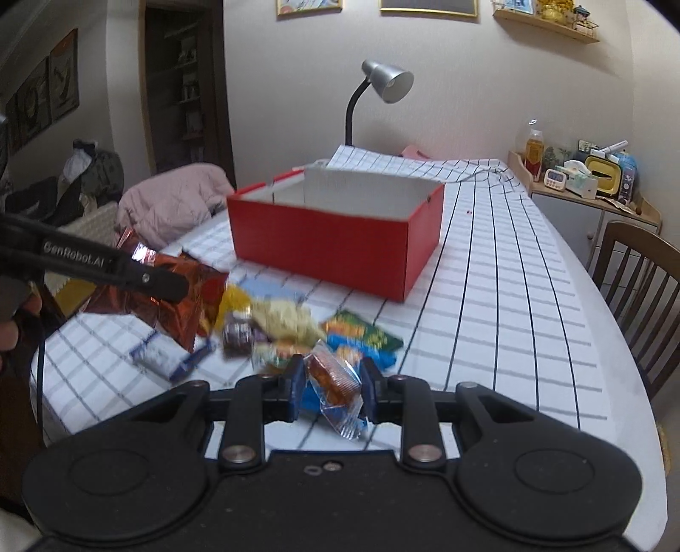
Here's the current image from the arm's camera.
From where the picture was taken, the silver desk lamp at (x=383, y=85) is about 33.1 inches away.
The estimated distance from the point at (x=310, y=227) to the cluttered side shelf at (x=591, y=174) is 39.4 inches.
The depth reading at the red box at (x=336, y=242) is 15.1 inches.
